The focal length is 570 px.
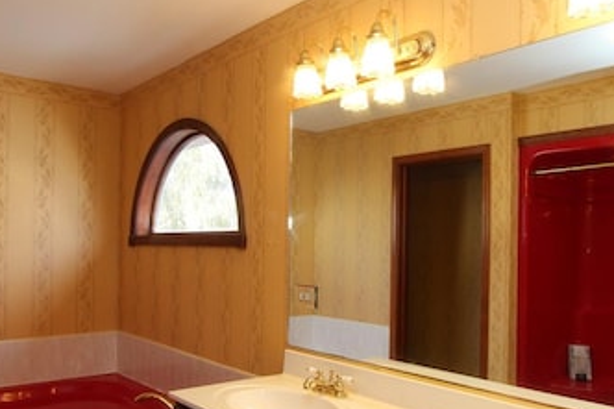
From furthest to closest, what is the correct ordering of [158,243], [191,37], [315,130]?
[158,243] > [191,37] > [315,130]

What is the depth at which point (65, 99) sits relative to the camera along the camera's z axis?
358 cm

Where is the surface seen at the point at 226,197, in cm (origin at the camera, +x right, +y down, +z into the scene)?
(-41, -3, 292)

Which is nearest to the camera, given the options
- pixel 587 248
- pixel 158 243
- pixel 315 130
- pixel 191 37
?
pixel 587 248

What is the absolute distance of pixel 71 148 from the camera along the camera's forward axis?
3.58 metres

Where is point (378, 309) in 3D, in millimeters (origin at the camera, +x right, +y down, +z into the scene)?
(251, 376, 2013)

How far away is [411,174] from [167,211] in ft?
6.19

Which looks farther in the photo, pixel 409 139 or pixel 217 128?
pixel 217 128

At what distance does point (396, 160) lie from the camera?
200 centimetres

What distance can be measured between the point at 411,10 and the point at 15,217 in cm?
261

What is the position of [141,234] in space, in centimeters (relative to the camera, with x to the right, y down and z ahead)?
(-102, 19, 351)

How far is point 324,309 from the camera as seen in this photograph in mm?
2204

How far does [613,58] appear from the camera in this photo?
143 cm

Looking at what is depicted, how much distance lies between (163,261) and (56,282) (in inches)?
30.5

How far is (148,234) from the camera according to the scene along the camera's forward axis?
345cm

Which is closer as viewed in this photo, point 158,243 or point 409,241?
point 409,241

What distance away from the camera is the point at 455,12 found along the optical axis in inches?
70.3

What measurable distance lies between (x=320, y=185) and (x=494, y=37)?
2.83 ft

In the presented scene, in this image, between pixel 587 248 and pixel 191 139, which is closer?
pixel 587 248

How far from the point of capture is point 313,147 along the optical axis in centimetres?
230

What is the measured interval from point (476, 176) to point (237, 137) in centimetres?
129

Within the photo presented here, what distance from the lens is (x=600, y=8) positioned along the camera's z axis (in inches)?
53.7

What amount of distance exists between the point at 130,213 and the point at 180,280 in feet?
2.42
